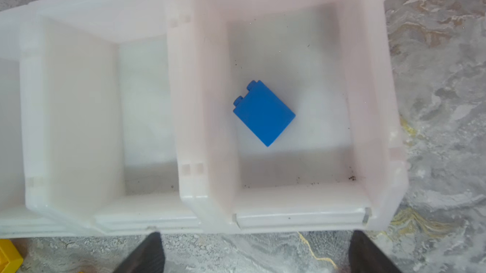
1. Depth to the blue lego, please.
About 7.4 inches
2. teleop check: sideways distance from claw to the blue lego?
Right 0.4 inches
